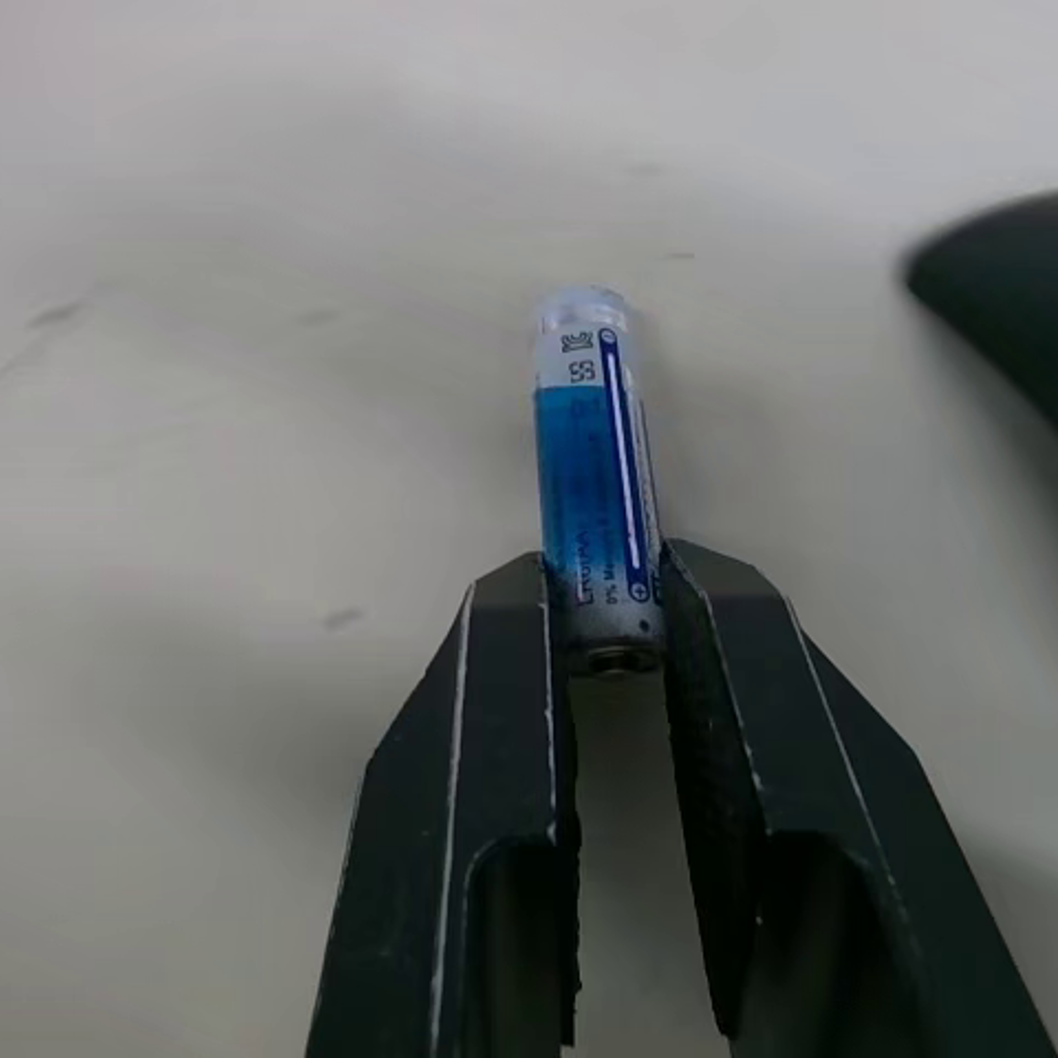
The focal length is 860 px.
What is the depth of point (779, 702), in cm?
6.6
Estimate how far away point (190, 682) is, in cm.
10.1
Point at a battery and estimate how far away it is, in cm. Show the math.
Position in the image: (591, 510)
Opposite edges: (538, 483), (650, 475)
Span in the image = sqrt((650 - 538)**2 + (483 - 475)**2) = 112 px
Physical span ~ 1.3 cm
Distance = focal length * physical span / span in the image = 860 * 1.3 / 112 = 10.0 cm
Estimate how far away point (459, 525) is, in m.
0.109
